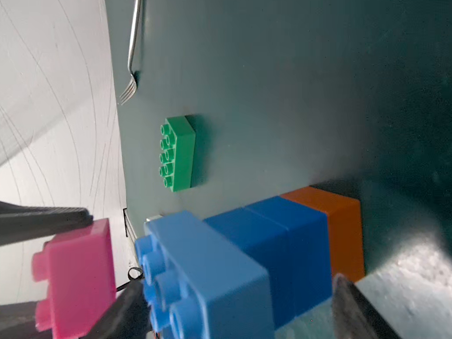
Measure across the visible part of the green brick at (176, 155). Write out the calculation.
Physical span ~ 6.9 cm
Endpoints: (176, 191), (178, 117)
Span in the image = sqrt((178 - 176)**2 + (191 - 117)**2) = 74 px
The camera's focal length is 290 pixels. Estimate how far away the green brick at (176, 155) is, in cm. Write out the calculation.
Depth = focal length * physical span / span in the image = 290 * 6.9 / 74 = 27.0 cm
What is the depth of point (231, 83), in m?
0.20
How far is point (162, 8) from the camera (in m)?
0.32
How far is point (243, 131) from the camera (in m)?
0.20
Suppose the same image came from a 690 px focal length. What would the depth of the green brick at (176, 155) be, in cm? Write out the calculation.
Depth = focal length * physical span / span in the image = 690 * 6.9 / 74 = 64.3 cm
